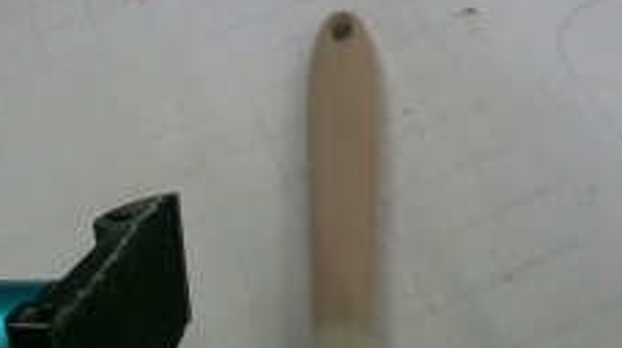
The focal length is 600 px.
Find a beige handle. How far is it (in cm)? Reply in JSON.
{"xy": [346, 75], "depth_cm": 20.6}
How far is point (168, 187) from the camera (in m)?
0.201
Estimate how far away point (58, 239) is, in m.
0.197
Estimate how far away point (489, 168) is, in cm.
18.9
